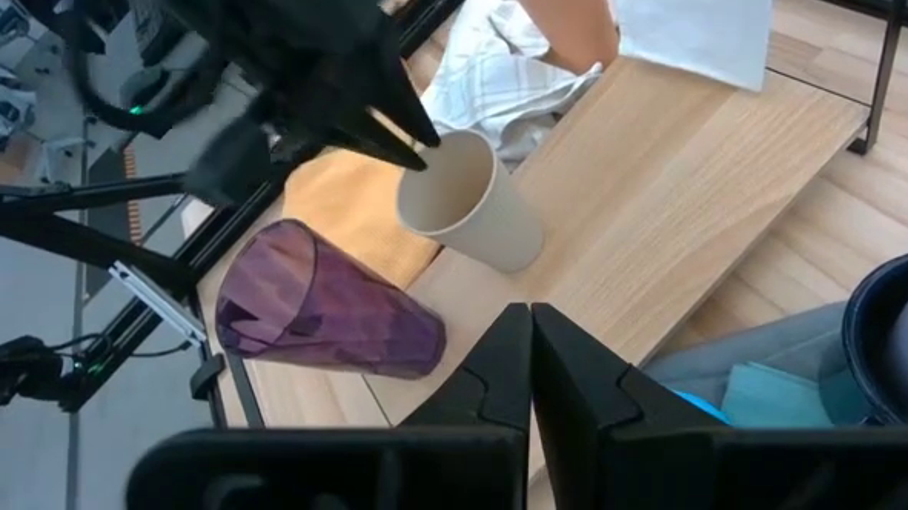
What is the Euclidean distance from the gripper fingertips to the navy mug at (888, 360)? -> 0.221m
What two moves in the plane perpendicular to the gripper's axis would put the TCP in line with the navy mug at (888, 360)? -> 0.179m right, 0.081m down
